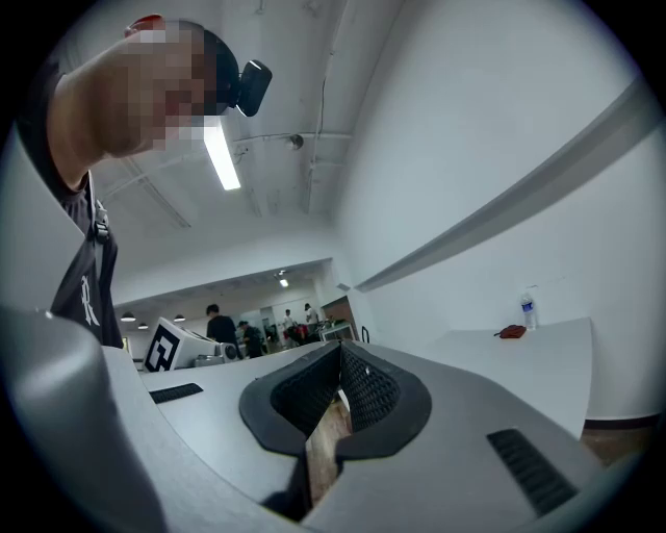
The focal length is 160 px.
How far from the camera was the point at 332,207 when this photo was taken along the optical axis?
2463 mm

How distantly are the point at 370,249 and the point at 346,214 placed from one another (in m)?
0.684

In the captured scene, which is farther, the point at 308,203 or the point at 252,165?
the point at 308,203

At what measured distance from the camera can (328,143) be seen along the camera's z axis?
4.736ft

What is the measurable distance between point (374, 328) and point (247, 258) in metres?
2.180

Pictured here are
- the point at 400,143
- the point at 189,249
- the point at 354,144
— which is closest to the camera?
the point at 400,143

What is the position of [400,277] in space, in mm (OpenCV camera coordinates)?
(618, 136, 1451)

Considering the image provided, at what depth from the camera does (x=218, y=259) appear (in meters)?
2.091

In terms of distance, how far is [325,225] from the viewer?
2.609 m

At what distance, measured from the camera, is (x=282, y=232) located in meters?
2.422

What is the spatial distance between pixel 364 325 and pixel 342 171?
2138 millimetres

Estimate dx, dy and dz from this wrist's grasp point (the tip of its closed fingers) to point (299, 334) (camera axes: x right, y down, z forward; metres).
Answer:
(-0.945, 1.797, 3.713)

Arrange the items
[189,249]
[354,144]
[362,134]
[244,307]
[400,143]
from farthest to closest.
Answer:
1. [244,307]
2. [189,249]
3. [354,144]
4. [362,134]
5. [400,143]

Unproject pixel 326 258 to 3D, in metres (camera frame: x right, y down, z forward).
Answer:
(-0.151, -0.073, 2.438)

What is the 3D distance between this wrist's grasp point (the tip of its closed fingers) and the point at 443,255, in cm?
111.6

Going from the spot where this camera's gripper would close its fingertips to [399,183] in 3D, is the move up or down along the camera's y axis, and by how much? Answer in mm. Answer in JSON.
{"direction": "up", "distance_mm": 622}

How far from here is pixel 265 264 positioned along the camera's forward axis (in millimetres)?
2218

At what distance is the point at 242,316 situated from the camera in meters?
4.469

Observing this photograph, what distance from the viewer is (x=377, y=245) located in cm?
148.9

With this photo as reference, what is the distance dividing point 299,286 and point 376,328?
11.327 feet

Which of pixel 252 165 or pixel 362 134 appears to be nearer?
pixel 362 134

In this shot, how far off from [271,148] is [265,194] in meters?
0.688

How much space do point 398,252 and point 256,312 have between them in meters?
4.852

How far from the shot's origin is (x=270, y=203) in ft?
7.694

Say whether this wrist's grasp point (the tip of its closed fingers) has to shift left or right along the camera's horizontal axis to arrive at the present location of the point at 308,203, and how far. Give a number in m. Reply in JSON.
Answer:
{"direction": "left", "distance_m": 0.420}

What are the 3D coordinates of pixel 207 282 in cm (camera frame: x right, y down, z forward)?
(-191.9, 28.9, 196.7)

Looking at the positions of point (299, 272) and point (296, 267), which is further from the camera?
point (299, 272)
